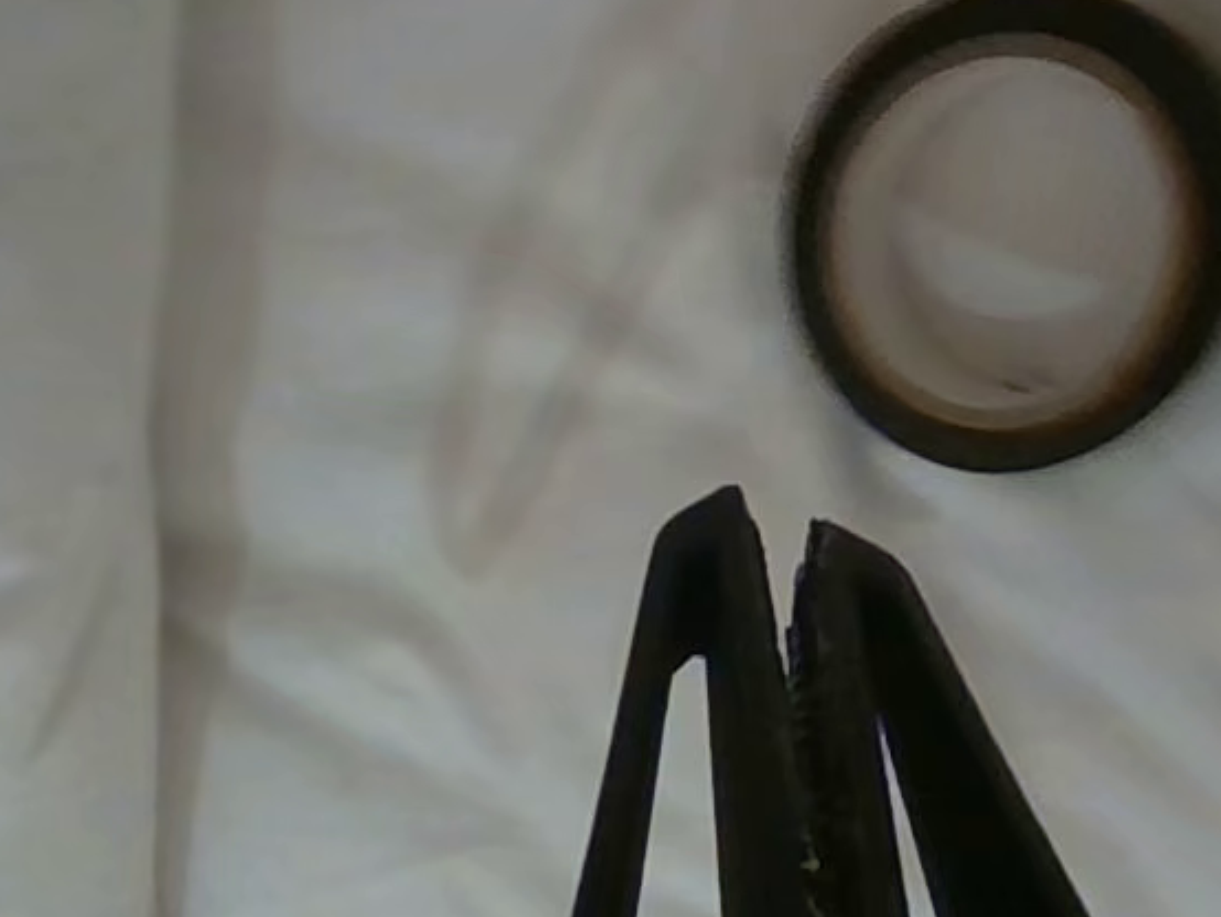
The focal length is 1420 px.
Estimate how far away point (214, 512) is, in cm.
25.8
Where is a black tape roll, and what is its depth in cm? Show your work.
Location: (1063, 23)
Edges: (844, 393), (1190, 47)
Apparent size = sqrt((1190 - 844)**2 + (393 - 47)**2) = 489 px
True size ~ 5.8 cm
Distance = focal length * true size / apparent size = 1420 * 5.8 / 489 = 16.8 cm
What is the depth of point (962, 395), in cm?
18.9
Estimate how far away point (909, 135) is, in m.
0.182
